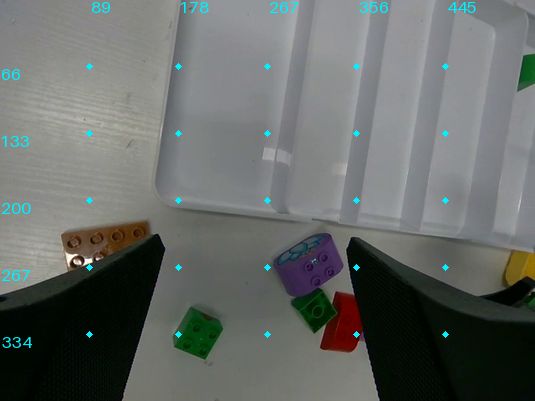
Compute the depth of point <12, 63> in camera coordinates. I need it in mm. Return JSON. {"value_mm": 237}
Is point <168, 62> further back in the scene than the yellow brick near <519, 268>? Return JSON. {"value": false}
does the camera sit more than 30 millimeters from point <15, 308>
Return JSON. {"value": true}
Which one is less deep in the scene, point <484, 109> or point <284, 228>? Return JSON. {"value": "point <284, 228>"}
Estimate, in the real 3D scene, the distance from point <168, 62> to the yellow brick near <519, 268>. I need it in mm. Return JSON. {"value_mm": 487}
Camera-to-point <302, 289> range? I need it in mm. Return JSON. {"value_mm": 294}
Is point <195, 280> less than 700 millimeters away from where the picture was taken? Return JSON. {"value": true}
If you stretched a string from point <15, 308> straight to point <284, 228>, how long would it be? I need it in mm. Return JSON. {"value_mm": 264}
